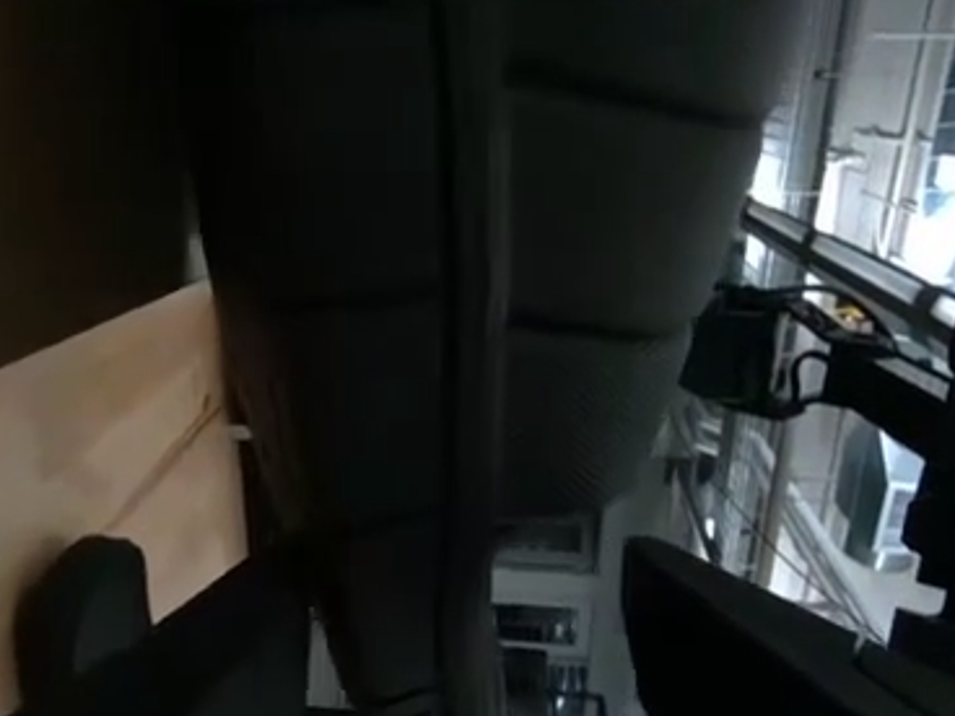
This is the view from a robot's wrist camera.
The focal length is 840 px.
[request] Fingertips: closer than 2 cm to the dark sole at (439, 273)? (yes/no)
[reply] no
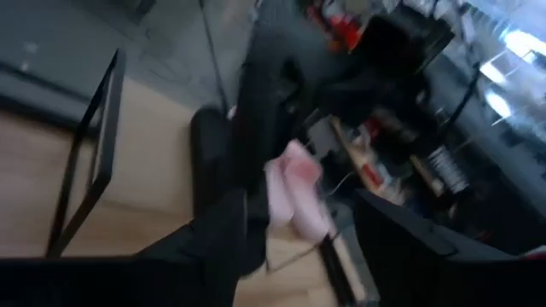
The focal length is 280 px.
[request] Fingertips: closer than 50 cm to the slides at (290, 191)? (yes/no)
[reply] yes
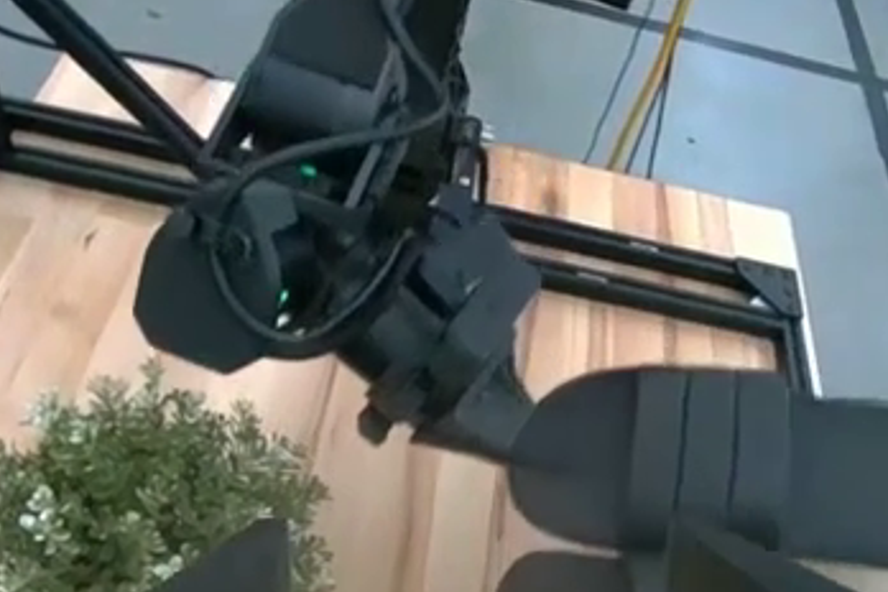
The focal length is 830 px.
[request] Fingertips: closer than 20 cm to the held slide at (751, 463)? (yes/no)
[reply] no
